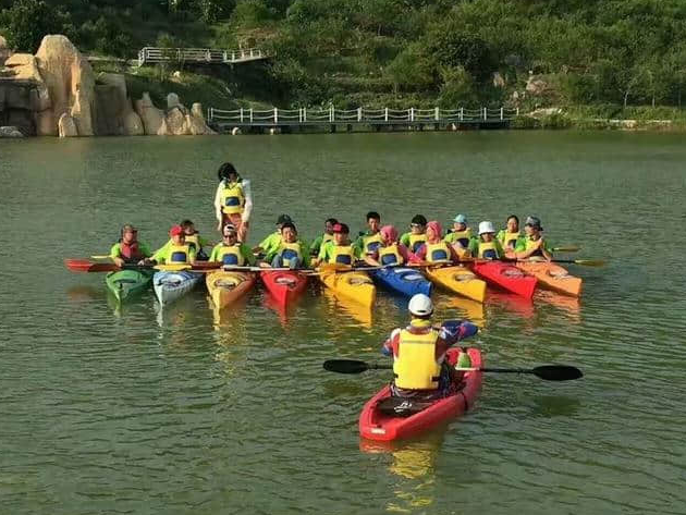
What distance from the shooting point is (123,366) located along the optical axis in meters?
12.3

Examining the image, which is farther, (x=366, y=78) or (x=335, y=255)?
(x=366, y=78)

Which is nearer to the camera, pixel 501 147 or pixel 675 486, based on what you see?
pixel 675 486

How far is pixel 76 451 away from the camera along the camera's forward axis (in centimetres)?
957

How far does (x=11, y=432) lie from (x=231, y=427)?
7.52 ft

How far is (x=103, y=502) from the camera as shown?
854cm

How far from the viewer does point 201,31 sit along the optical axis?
2900 inches

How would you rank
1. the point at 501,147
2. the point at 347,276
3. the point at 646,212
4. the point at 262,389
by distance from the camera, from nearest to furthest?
the point at 262,389, the point at 347,276, the point at 646,212, the point at 501,147

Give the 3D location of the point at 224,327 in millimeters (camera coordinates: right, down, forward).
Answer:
(-1727, 1019, 14069)

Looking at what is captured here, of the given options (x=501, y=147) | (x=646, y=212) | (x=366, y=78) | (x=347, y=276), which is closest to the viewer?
(x=347, y=276)

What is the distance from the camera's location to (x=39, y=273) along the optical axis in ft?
58.4

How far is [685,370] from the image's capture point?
12.0 metres

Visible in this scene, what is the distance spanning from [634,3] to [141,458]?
253 feet

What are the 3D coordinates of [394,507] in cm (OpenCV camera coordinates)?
(45, 218, 838)

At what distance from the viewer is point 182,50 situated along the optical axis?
62.9 meters

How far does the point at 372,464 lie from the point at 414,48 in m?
60.6

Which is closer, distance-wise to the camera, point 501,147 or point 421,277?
point 421,277

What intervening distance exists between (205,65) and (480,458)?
2262 inches

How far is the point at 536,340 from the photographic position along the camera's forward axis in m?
13.4

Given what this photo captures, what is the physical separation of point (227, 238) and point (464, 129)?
48329mm

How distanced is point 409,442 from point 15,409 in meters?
4.50

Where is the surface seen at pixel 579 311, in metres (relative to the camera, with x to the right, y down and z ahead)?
(3.68, 0.85, 14.97)

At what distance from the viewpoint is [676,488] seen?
878 centimetres
